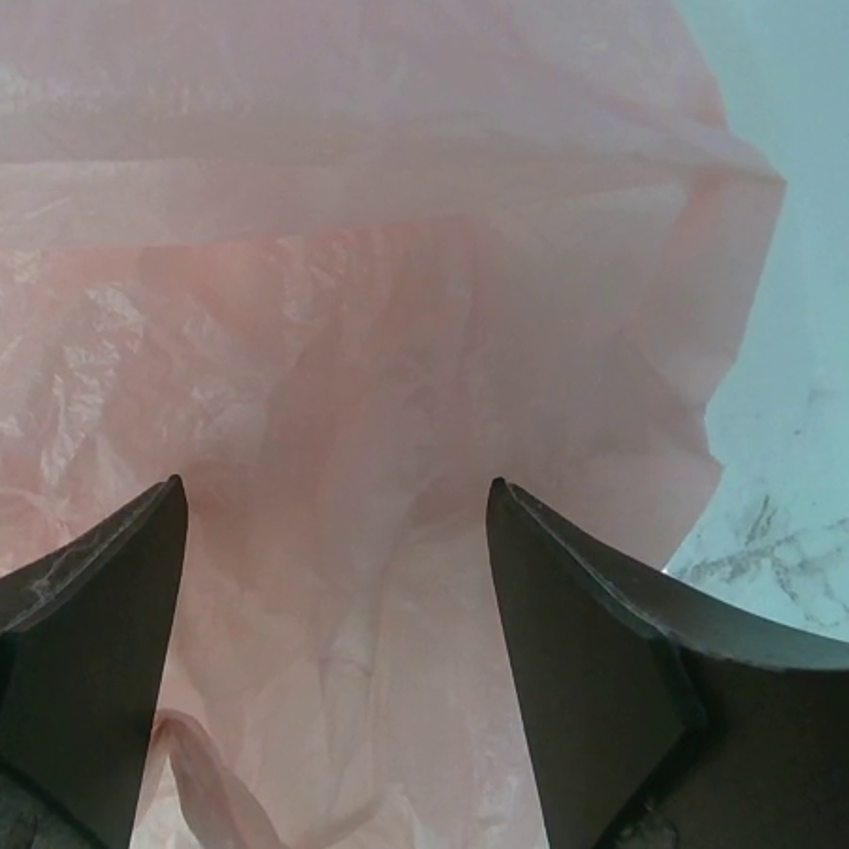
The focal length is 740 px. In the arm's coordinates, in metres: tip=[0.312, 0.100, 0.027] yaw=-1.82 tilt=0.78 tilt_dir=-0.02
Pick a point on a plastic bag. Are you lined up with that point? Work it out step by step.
Plastic bag: pixel (343, 236)
Going straight down, the gripper lands at: (347, 486)
Offset right in the picture ≈ -0.001 m
Offset up in the picture ≈ 0.054 m
Picture right, in the arm's axes = (cos(yaw), sin(yaw)) = (cos(-1.82), sin(-1.82)) = (-0.247, -0.969)
Picture up, in the arm's axes = (-sin(yaw), cos(yaw)) = (0.969, -0.247)
Move = offset right * picture right + offset up * picture up = -0.001 * (-0.247, -0.969) + 0.054 * (0.969, -0.247) = (0.053, -0.012) m
Target = tip + move = (0.312, 0.100) + (0.053, -0.012) = (0.365, 0.088) m
Length of the move = sqrt(0.053^2 + (-0.012)^2) = 0.054 m
Lined up (within 0.02 m)? 0.054 >= 0.02, so no
